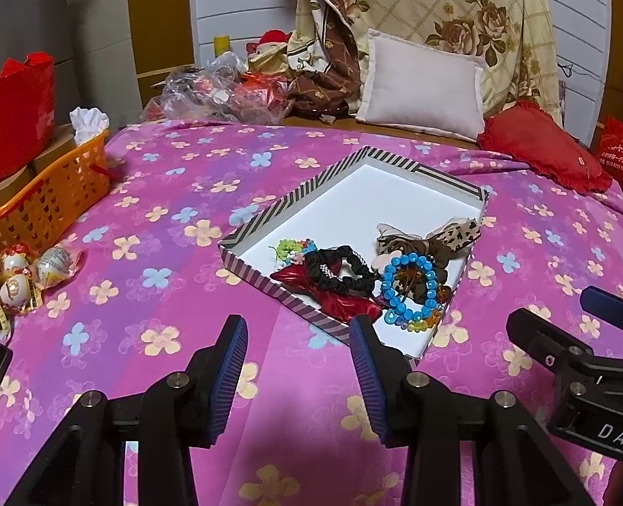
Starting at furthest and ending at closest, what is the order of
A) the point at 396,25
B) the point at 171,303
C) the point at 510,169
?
the point at 396,25 > the point at 510,169 > the point at 171,303

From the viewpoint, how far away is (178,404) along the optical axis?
6.8 centimetres

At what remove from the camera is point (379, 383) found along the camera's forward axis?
82 millimetres

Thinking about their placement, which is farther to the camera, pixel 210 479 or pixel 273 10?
pixel 273 10

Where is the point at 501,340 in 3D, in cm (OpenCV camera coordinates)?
(19.3, 9.0, 25.4)

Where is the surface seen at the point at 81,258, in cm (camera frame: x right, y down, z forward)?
(-31.4, 1.0, 32.7)

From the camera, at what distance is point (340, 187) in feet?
1.479

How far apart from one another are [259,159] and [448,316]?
41.4 cm

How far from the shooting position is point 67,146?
0.349 metres

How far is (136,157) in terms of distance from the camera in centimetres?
55.2

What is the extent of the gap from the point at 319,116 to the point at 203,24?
685 mm

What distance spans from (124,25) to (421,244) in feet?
5.052

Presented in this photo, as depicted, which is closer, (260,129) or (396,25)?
(260,129)

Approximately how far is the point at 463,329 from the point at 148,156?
25.39 inches

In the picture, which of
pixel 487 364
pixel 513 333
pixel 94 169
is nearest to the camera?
pixel 513 333

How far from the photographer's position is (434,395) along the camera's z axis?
0.071 meters

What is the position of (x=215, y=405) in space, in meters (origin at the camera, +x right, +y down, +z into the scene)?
(-0.027, 0.043, 0.075)

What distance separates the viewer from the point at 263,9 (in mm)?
840

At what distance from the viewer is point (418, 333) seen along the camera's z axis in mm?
265

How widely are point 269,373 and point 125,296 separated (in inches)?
7.49

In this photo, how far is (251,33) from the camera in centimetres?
91.0

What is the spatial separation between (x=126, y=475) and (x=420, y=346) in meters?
0.277

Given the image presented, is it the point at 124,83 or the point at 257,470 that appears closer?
the point at 257,470
